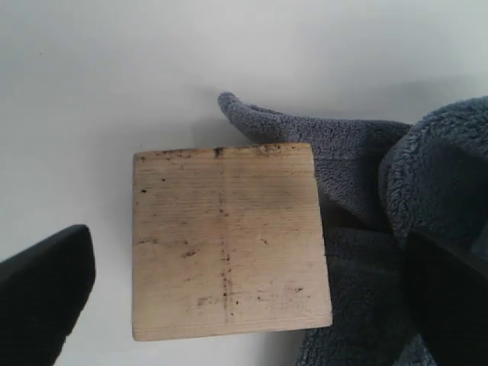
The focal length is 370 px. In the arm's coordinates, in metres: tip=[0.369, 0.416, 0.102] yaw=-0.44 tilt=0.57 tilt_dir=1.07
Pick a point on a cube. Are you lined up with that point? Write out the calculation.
Cube: pixel (228, 240)
Where the gripper would land: (242, 268)
Error right in the picture ≈ -0.006 m
Error up in the picture ≈ 0.010 m
Picture right, in the arm's axes = (cos(yaw), sin(yaw)) = (cos(-0.44), sin(-0.44)) = (0.905, -0.426)
Picture up, in the arm's axes = (-sin(yaw), cos(yaw)) = (0.426, 0.905)
Move = error right × picture right + error up × picture up = -0.006 × (0.905, -0.426) + 0.010 × (0.426, 0.905) = (-0.001, 0.012) m
Target = tip + move = (0.369, 0.416) + (-0.001, 0.012) = (0.368, 0.428) m
Distance to move = √((-0.001)² + 0.012²) = 0.012 m
Lined up (within 0.02 m)? 0.012 < 0.02, so yes
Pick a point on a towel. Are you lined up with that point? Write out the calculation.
Towel: pixel (367, 174)
Where the gripper would land: (242, 268)
Error right in the picture ≈ 0.069 m
Error up in the picture ≈ 0.048 m
Picture right, in the arm's axes = (cos(yaw), sin(yaw)) = (cos(-0.44), sin(-0.44)) = (0.905, -0.426)
Picture up, in the arm's axes = (-sin(yaw), cos(yaw)) = (0.426, 0.905)
Move = error right × picture right + error up × picture up = 0.069 × (0.905, -0.426) + 0.048 × (0.426, 0.905) = (0.083, 0.014) m
Target = tip + move = (0.369, 0.416) + (0.083, 0.014) = (0.452, 0.430) m
Distance to move = √(0.083² + 0.014²) = 0.084 m
Lined up (within 0.02 m)? 0.084 ≥ 0.02, so no
